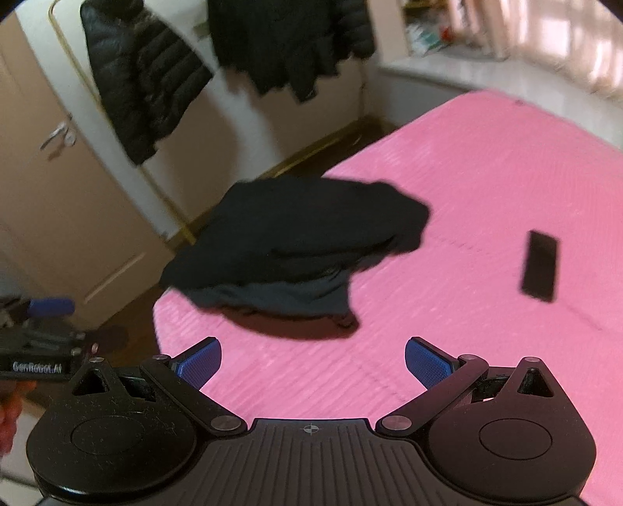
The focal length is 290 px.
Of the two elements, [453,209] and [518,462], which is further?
[453,209]

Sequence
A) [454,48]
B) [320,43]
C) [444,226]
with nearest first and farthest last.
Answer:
[444,226] → [320,43] → [454,48]

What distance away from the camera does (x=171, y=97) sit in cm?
78.2

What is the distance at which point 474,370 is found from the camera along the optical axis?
0.260 ft

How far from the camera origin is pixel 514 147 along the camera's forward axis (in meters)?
0.61

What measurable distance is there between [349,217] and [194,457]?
57.4 centimetres

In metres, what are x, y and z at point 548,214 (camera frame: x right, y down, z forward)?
(0.507, -0.123, 0.469)

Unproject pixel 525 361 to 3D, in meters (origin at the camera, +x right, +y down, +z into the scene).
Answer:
(0.072, 0.031, 0.076)

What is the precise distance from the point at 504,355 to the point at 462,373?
40.6 centimetres

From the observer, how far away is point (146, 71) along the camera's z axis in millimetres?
627

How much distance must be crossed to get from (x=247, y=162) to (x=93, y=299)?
1.23 m

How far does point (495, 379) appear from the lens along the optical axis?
7.7 cm

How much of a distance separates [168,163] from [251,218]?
1.04 m

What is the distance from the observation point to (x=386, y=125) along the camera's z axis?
5.485 feet

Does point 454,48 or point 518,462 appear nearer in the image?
point 518,462

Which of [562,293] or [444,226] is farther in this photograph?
[444,226]

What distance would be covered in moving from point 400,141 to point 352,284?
0.49 meters

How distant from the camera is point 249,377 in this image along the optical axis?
0.50 metres

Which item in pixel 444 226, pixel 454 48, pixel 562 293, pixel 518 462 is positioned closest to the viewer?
pixel 518 462

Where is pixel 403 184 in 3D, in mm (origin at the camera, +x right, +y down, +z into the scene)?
(209, -207, 646)

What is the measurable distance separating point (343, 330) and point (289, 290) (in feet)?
0.39

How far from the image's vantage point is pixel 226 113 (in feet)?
4.30

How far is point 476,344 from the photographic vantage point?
40.6 centimetres
